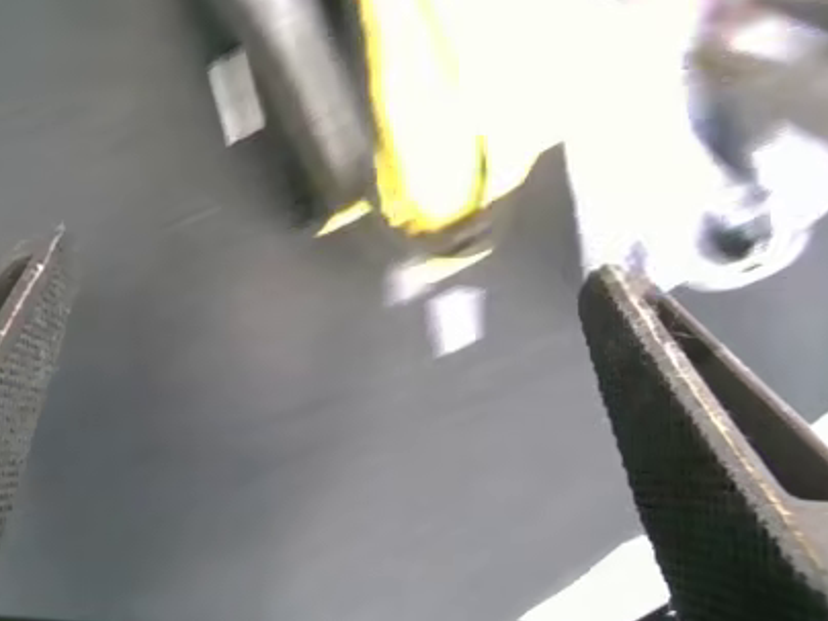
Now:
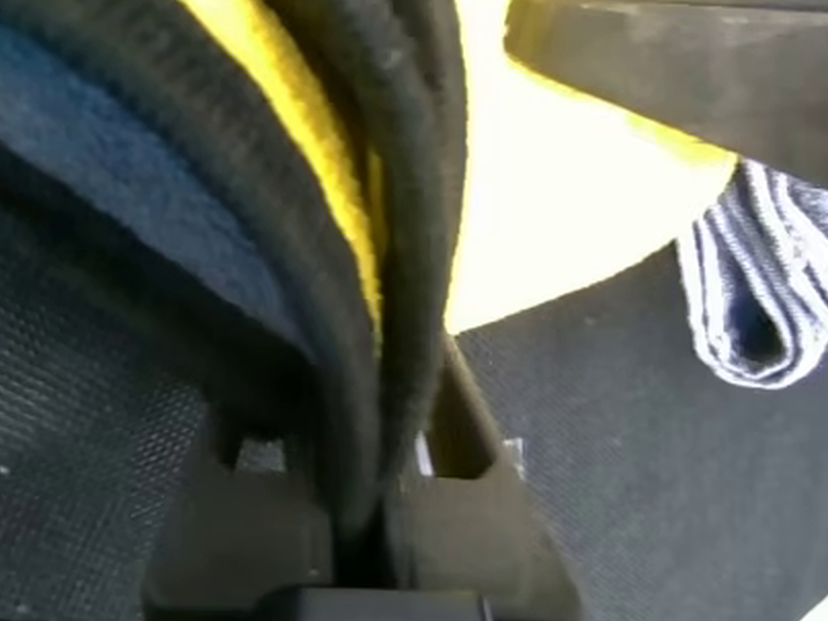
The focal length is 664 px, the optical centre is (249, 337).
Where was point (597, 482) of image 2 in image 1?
[507, 349]
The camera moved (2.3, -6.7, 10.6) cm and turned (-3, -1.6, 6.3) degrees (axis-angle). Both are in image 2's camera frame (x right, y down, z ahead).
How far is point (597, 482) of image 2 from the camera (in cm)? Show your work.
In image 1: (507, 349)
Lens distortion: small
Corrected for the turn = (507, 349) rotated by (3, 1.6, -6.3) degrees = (527, 284)
Parallax in y = 284 - 482 = -198 px
Pixels from centre = 284 - 337 = -53 px
Depth = (focal length × move down - pixels from centre × move ahead) / parallax = (664 × (-6.7) - (-53) × 10.6) / (-198) = (-4448.8 - (-561.8)) / (-198) = -3887 / (-198) = 19.6 cm
